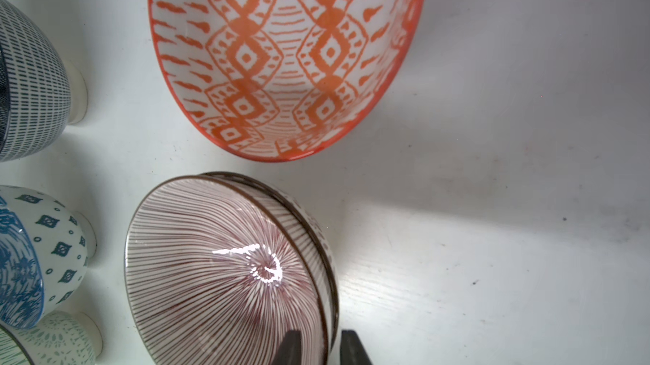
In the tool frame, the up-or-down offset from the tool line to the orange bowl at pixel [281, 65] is 9 cm up.
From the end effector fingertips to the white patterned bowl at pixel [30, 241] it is 22 cm.
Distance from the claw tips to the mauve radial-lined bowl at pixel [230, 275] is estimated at 8 cm.
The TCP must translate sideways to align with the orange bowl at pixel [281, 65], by 2 cm left.
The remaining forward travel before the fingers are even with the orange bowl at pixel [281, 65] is 10 cm.
